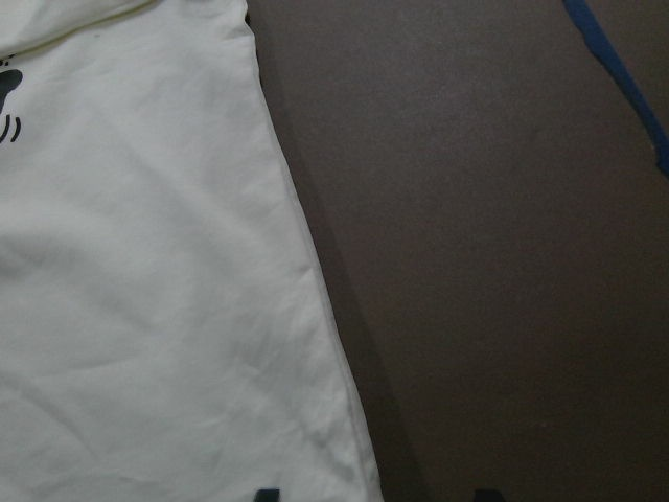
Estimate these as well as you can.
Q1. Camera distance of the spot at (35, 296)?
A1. 0.247 m

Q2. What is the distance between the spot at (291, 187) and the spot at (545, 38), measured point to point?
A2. 0.143 m

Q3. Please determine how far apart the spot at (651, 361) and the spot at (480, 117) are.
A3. 0.125 m

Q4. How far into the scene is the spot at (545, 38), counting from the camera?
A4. 0.234 m

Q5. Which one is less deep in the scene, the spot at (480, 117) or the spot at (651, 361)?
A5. the spot at (651, 361)

